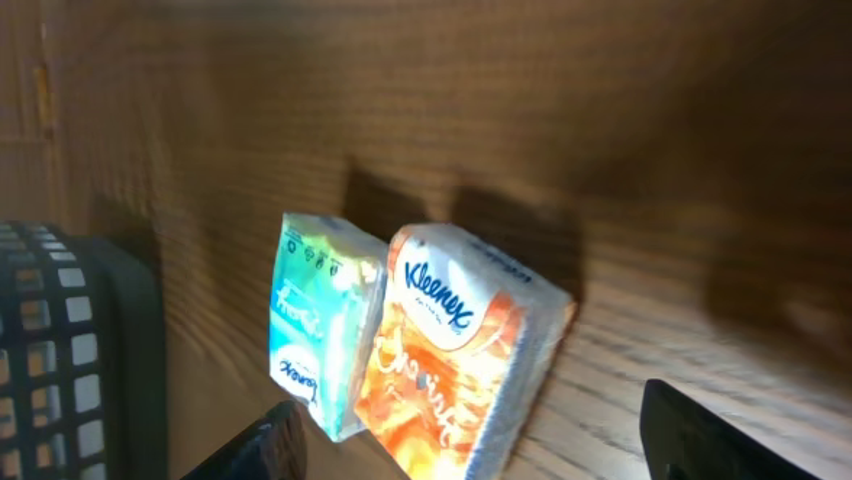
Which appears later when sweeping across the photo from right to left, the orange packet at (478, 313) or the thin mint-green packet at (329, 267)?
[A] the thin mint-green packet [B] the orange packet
A

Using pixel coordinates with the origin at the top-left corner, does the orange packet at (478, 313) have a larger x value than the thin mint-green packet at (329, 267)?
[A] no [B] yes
B

